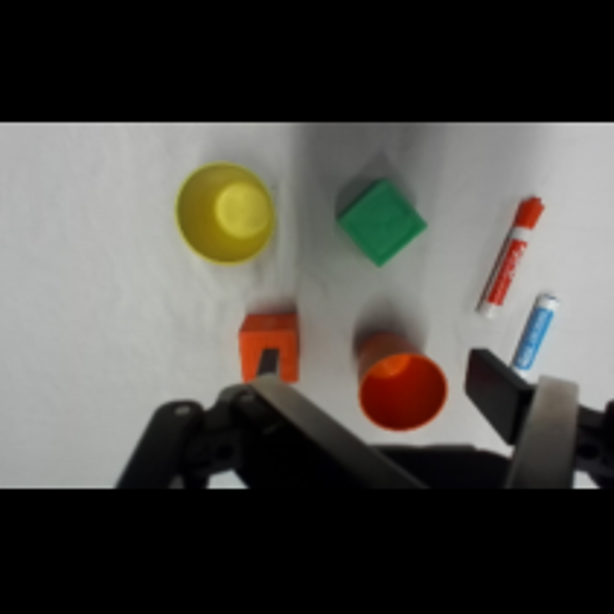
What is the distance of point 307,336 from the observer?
392 millimetres

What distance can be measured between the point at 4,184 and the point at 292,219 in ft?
0.942

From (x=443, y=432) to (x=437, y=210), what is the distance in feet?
0.855

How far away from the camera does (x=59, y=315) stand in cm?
38.5

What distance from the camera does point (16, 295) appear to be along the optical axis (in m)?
0.379

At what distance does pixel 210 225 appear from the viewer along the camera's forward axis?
1.111 feet

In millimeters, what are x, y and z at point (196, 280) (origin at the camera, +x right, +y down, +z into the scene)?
(-118, -28, 374)

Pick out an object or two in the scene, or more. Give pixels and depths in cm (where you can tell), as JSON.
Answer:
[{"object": "yellow cup", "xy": [225, 213], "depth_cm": 35.4}, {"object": "red cube", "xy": [269, 341]}, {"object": "orange cup", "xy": [400, 385], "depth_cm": 38.6}, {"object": "green cube", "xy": [379, 219], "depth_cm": 30.9}, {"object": "red-and-white marker", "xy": [510, 254], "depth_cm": 35.2}, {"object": "blue-and-white marker", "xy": [533, 330], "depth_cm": 37.4}]

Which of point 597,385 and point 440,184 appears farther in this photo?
point 597,385

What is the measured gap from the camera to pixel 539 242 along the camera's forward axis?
0.363m

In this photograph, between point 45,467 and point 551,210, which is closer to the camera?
point 551,210

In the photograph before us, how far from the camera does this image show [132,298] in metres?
0.380

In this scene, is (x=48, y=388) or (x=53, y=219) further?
(x=48, y=388)

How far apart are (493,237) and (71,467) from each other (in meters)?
0.568

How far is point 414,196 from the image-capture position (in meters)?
0.351

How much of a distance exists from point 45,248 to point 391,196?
0.352m

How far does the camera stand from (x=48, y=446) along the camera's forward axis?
17.11 inches

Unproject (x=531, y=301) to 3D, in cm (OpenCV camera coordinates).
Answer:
(24.1, -0.6, 38.0)
